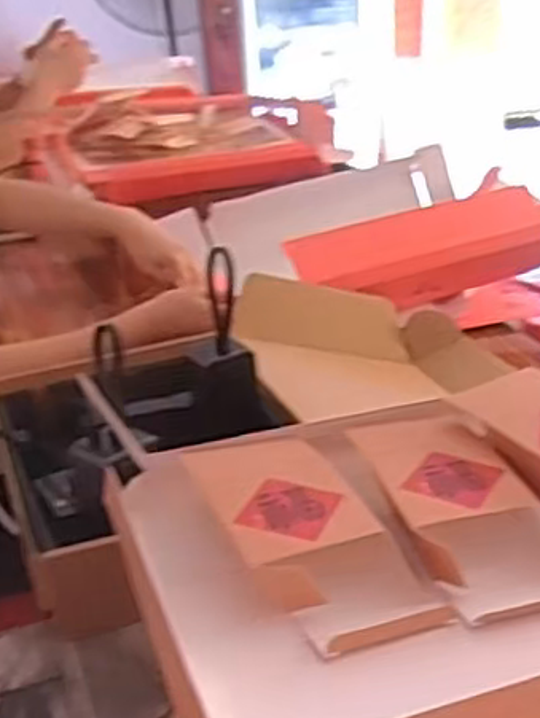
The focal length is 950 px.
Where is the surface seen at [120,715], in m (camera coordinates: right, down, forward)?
(-0.110, 0.260, 0.679)

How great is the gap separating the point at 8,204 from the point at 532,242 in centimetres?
76.0

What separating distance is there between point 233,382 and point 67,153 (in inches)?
41.45

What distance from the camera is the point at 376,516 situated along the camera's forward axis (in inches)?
21.95

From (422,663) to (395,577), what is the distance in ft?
0.183

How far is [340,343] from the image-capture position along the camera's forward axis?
1.215 meters

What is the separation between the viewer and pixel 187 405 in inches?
39.11

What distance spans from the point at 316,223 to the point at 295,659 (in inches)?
46.73

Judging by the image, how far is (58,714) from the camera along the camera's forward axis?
0.688 metres

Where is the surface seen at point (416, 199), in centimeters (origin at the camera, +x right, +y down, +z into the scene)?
(25.1, -26.6, 165.1)

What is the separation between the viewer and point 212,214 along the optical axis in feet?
5.173

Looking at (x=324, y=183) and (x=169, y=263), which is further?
(x=324, y=183)

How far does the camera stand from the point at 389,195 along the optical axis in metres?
1.648

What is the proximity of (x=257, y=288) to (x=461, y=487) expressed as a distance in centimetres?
62.7

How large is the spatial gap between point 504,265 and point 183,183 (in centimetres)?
58.4

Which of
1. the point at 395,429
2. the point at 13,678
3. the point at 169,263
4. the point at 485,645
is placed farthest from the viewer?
the point at 169,263

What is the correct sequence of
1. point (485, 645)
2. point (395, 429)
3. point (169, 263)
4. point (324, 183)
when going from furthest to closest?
1. point (324, 183)
2. point (169, 263)
3. point (395, 429)
4. point (485, 645)

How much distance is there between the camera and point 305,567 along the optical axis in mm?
530

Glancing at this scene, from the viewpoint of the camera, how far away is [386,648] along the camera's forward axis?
0.515 meters

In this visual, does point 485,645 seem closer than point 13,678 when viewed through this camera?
Yes

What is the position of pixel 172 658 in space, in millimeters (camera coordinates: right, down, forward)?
(-49, 150, 469)

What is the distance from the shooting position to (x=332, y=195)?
163.1 centimetres
